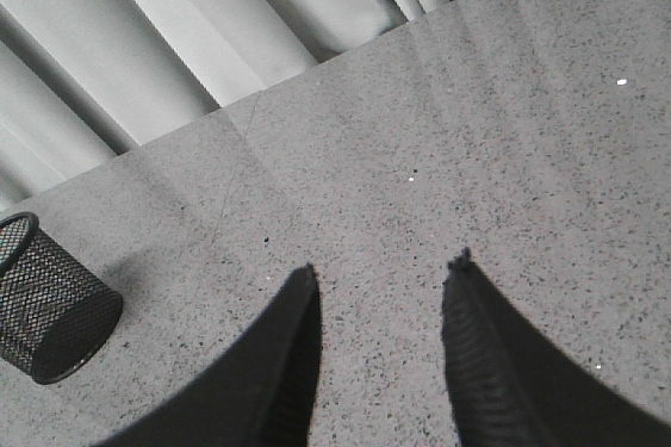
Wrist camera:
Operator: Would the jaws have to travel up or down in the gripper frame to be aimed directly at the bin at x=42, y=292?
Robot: down
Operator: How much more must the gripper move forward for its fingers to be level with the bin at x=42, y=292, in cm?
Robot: 26.5cm
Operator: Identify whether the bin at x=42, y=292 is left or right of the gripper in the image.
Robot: left
